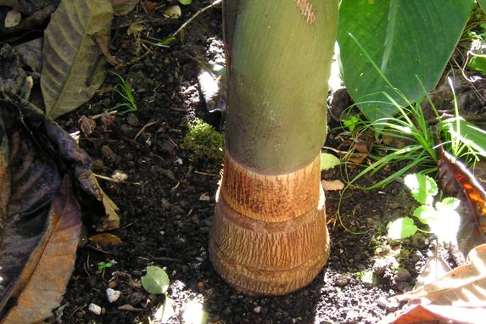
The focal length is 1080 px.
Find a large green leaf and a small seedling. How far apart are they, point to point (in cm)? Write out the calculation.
Large green leaf: pixel (75, 50), depth ~ 138.1 cm
Small seedling: pixel (427, 211), depth ~ 114.4 cm
Offset across the image ~ 46.1 cm
Depth offset = 138.1 - 114.4 = 23.7 cm
Total distance = sqrt(offset across the image**2 + depth offset**2) = sqrt(46.1**2 + 23.7**2) = 51.8 cm
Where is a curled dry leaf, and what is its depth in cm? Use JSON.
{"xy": [470, 203], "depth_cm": 123.5}
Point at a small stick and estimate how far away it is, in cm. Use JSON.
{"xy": [197, 15], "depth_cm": 147.2}
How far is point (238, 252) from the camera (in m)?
1.16
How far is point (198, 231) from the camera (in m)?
1.24
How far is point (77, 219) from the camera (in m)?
1.20
